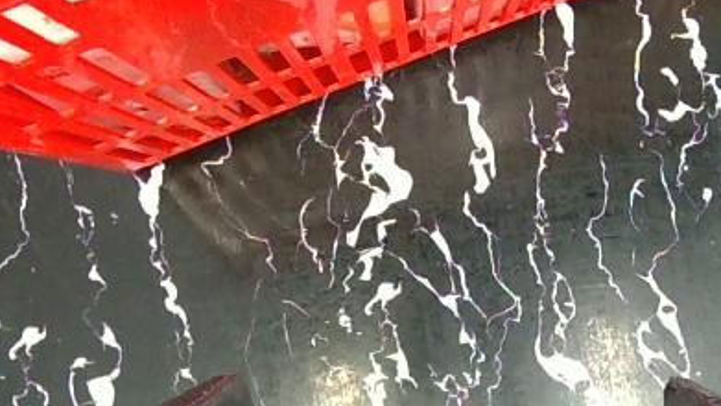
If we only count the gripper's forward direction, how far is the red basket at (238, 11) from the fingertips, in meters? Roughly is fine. 0.15 m.
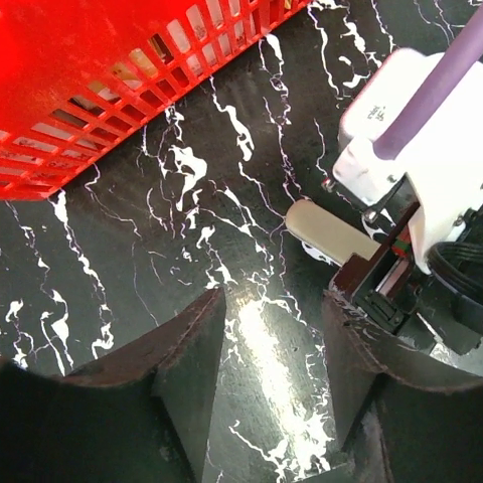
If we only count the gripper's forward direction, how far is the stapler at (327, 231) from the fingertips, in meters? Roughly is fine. 0.12 m.
